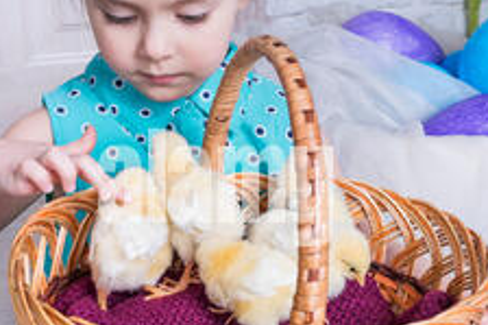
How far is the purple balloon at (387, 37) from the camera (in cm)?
160.1
